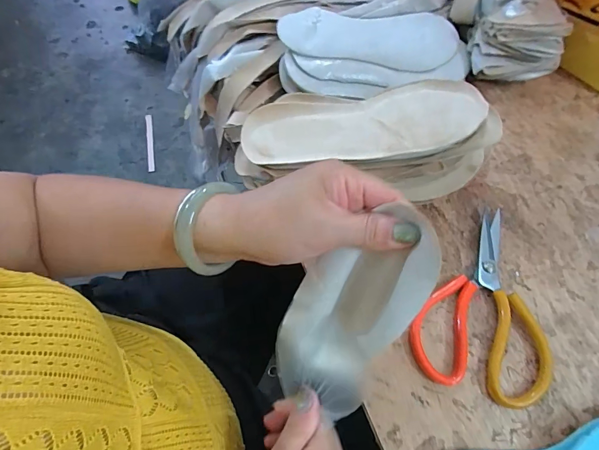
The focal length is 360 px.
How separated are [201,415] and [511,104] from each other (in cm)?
51.3

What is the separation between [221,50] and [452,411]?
479mm

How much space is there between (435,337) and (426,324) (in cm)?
1.4

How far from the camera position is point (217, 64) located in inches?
18.07

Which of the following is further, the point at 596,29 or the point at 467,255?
the point at 596,29

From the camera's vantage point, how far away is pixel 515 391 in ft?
1.038

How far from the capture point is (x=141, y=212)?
276mm

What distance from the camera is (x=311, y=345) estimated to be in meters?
0.281

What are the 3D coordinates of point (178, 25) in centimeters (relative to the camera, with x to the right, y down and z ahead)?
(-18.0, -29.7, 53.4)

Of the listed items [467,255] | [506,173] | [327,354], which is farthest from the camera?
[506,173]

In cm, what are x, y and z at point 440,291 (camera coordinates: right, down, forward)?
(13.6, 6.4, 34.4)

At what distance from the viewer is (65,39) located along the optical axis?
164.9 centimetres

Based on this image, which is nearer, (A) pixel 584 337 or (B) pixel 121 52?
(A) pixel 584 337

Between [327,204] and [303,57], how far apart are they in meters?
0.268

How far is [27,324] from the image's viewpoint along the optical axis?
0.616ft

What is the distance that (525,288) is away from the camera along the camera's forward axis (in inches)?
14.24

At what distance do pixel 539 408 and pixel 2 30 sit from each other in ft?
7.005

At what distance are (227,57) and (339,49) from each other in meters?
0.143

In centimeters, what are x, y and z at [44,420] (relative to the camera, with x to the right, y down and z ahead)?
(-12.3, 9.4, 17.2)

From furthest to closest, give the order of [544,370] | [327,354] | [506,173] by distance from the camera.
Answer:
[506,173] → [544,370] → [327,354]

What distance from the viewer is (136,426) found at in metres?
0.229

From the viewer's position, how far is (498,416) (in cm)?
30.7

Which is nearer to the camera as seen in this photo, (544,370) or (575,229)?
(544,370)
